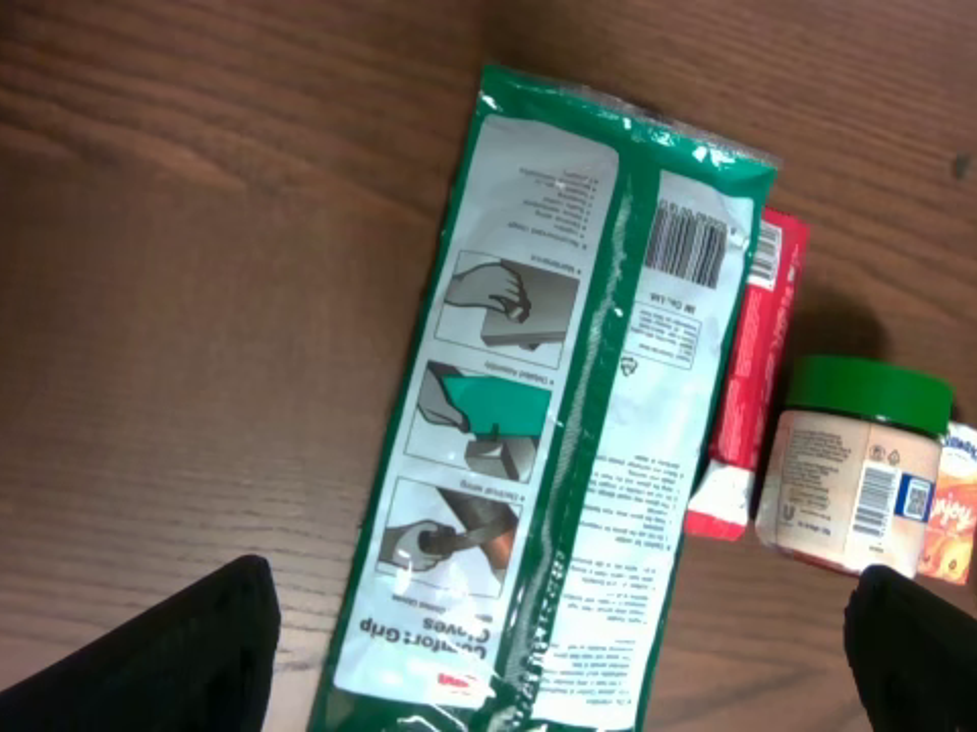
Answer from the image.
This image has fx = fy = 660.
[request] Would the left-right distance between the barcode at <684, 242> and the packet at <495, 637> start shrinking if the barcode rolled toward the left of the picture?
a. yes b. no
[reply] a. yes
[request] Treated as a south-up map, would the barcode lie to the south of the packet at <495, 637>?
a. no b. yes
[reply] b. yes
[request] Measuring x from the photo's centre, increasing to the left, is the barcode's horizontal error positive or negative?
a. negative b. positive
[reply] a. negative
